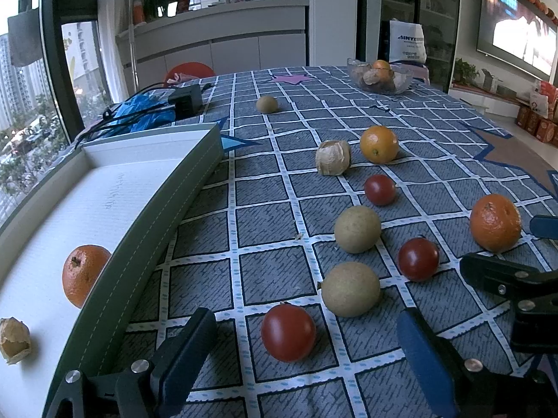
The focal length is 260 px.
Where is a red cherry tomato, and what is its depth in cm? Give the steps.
Position in the image: (289, 329)
Endpoints: (261, 326), (315, 340)
Size in the image = √((315 − 261)² + (340 − 326)²) = 56 px
Actual size ≈ 2.2 cm
Depth = focal length × actual size ÷ size in the image = 260 × 2.2 ÷ 56 = 10.2 cm
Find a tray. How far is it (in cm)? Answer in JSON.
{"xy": [120, 194], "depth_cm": 19.2}
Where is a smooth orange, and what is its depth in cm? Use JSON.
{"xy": [379, 146], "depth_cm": 20.1}
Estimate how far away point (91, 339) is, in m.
0.083
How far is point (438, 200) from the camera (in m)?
0.183
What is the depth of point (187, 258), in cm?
14.5
